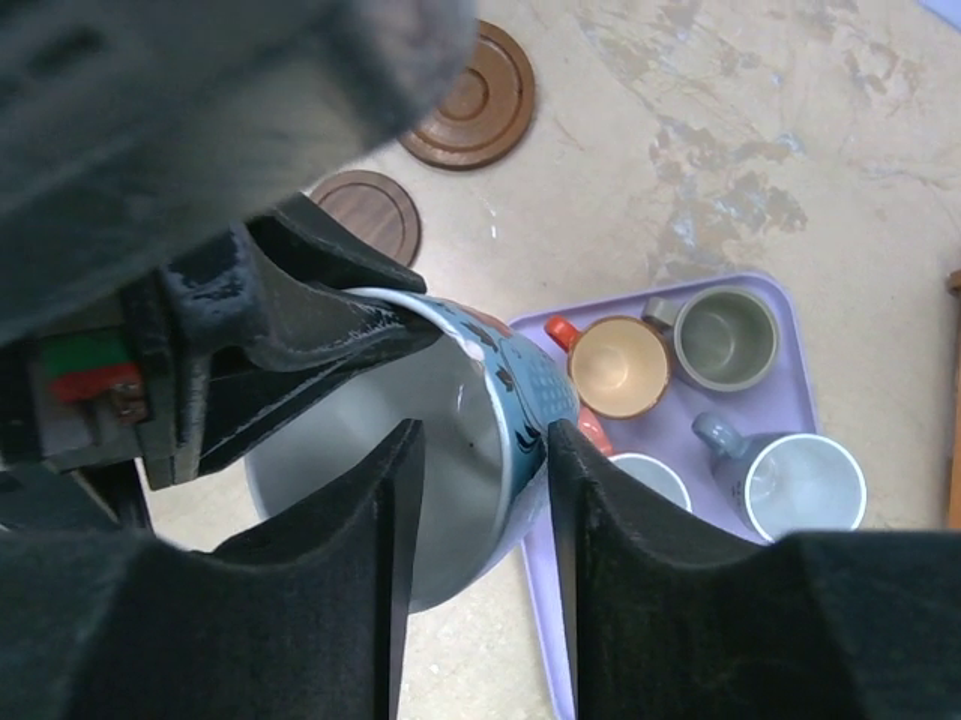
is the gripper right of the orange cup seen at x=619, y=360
no
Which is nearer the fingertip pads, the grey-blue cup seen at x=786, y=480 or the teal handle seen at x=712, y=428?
the teal handle
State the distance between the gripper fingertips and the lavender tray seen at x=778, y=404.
13.5 in
